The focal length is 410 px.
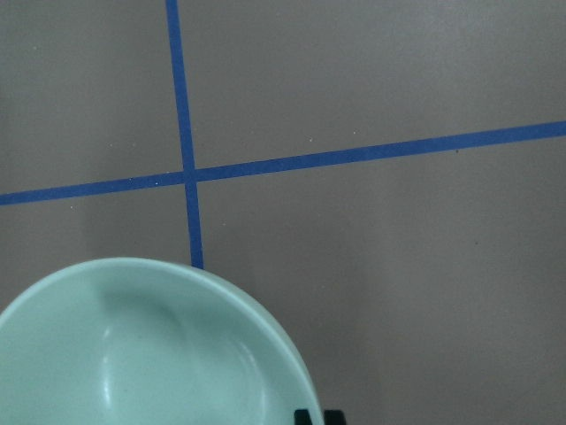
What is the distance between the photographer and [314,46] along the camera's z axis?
308 mm

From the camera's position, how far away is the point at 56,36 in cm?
35.2

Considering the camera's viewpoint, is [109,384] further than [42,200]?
No

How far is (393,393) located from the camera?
293 millimetres

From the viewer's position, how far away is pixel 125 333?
0.20 metres

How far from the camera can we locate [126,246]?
336 millimetres

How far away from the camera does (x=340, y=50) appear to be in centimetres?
30.4

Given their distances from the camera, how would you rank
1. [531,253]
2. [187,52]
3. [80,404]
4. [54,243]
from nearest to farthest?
1. [80,404]
2. [531,253]
3. [187,52]
4. [54,243]

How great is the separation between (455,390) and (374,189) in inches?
5.98

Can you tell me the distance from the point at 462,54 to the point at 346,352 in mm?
229

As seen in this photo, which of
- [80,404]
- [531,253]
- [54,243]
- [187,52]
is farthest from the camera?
[54,243]

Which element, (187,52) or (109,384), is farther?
(187,52)

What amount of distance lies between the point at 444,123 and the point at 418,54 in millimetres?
53

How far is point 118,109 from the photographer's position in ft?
1.11

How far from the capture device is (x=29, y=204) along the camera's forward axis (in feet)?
1.16

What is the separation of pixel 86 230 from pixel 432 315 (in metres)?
0.28

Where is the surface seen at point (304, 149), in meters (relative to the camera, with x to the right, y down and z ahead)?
(0.016, -0.047, 0.308)

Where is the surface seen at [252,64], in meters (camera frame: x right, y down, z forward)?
(-0.024, -0.114, 0.317)

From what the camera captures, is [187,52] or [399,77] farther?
[187,52]

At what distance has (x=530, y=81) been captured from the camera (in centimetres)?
27.8

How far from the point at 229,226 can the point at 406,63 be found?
17.8 cm

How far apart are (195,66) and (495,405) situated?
1.093ft

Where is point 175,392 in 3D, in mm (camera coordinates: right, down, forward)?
(-52, 88, 198)
